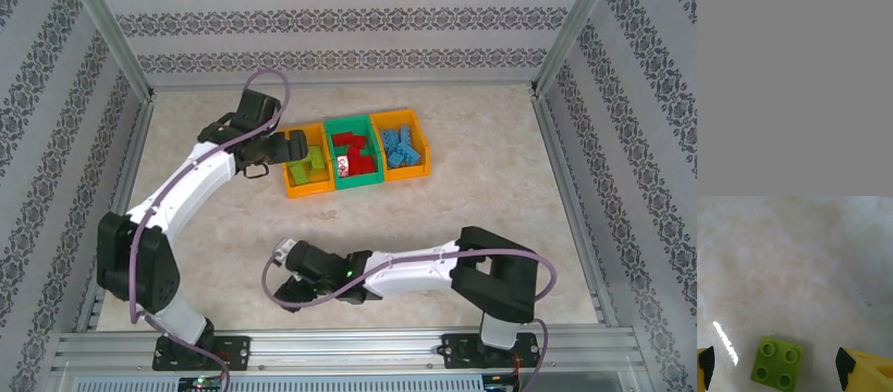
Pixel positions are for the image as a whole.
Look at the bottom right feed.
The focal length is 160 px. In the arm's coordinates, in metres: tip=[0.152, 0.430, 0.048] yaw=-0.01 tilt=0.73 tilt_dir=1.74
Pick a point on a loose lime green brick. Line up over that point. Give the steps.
Loose lime green brick: at (778, 367)
Where the gripper would land: (779, 353)
Offset right in the image ≈ -0.001 m
Offset up in the image ≈ -0.009 m
Image right, in the arm's axes = (cos(yaw), sin(yaw)) = (cos(-0.01), sin(-0.01)) = (1.000, -0.010)
Image up, in the arm's axes = (-sin(yaw), cos(yaw)) = (0.010, 1.000)
Move = offset right × image right + offset up × image up = -0.001 × (1.000, -0.010) + (-0.009) × (0.010, 1.000) = (-0.001, -0.009) m
New position = tip + move = (0.152, 0.430) + (-0.001, -0.009) = (0.151, 0.421) m
Length of the move = √((-0.001)² + (-0.009)²) = 0.009 m
Lined up before moving (within 0.02 m)? 0.009 < 0.02, so yes
